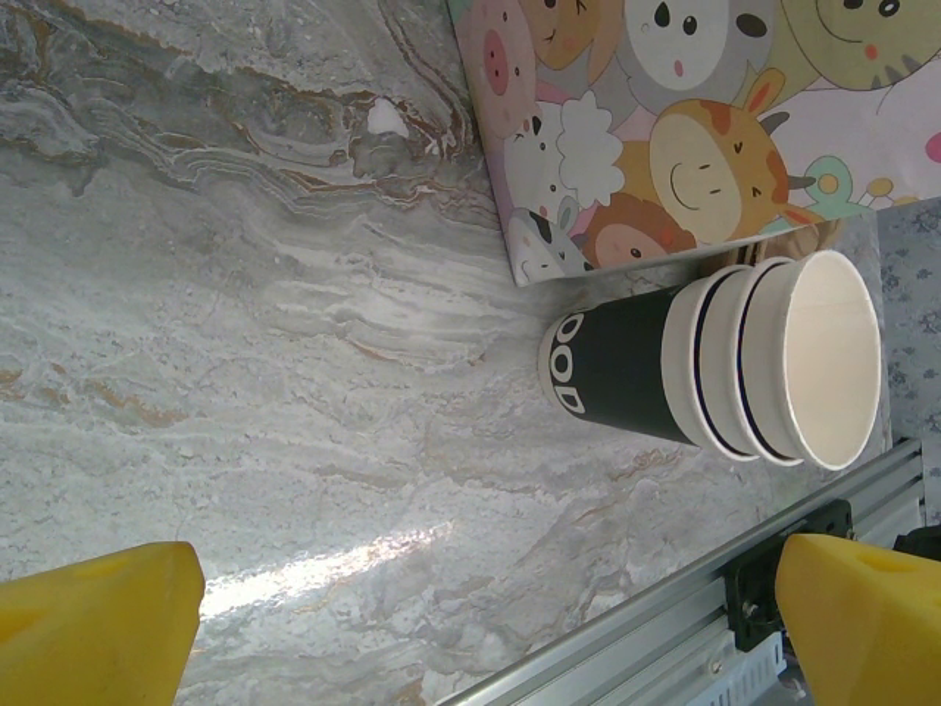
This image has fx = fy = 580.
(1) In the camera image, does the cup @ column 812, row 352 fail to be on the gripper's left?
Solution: Yes
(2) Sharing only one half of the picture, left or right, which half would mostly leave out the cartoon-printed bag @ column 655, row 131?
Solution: Left
